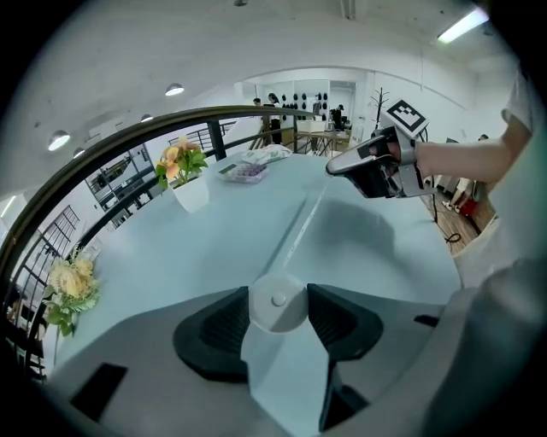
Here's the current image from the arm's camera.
Q1. How far back from the lens is the spot at (242,114) (metres)? Answer in JSON.
A1. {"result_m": 0.685}

Q2. What's the camera depth reading for the tape measure at (275,300) (metres)? Answer in JSON.
A2. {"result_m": 0.089}

Q3. Give the depth of the spot at (291,278) relative to the camera. Give it in metres. Answer in JSON.
A3. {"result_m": 0.096}

Q4. Depth of the spot at (277,288) from the viewer (metres)? Answer in JSON.
A4. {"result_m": 0.093}

Q5. If I'm looking through this camera, how far away is the spot at (282,194) (metres)? Answer in JSON.
A5. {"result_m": 0.285}

